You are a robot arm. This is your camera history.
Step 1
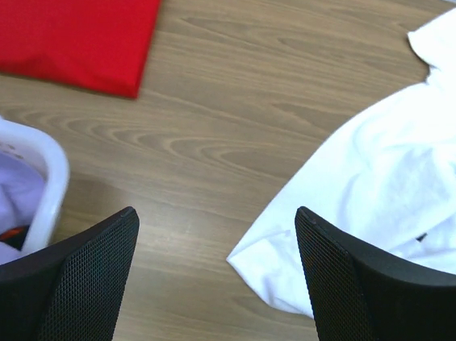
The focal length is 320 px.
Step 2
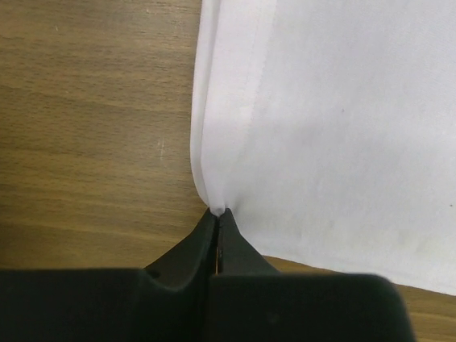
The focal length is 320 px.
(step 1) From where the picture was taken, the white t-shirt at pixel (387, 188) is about 36 cm away.
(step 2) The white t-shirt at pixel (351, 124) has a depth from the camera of 13 cm.
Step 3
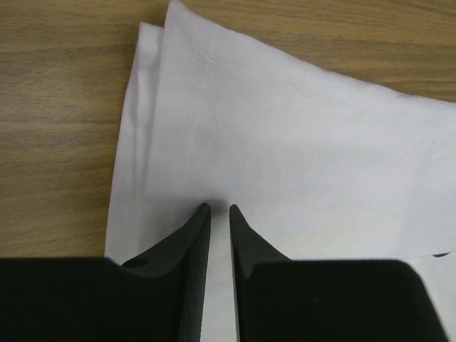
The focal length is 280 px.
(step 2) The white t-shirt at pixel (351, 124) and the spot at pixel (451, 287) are 10 cm apart.
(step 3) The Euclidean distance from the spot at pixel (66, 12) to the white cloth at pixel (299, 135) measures 12 cm.
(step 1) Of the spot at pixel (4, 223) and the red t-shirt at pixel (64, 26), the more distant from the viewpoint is the red t-shirt at pixel (64, 26).
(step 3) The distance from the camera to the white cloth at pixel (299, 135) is 16 cm.
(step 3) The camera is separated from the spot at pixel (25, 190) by 12 cm.
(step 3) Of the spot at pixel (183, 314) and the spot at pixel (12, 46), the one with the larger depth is the spot at pixel (12, 46).
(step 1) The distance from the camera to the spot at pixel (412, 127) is 39 cm.
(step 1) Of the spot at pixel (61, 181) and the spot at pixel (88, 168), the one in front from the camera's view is the spot at pixel (61, 181).
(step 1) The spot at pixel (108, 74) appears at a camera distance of 34 cm.
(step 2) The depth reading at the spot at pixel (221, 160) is 14 cm.
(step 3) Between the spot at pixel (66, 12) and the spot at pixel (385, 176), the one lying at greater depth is the spot at pixel (385, 176).
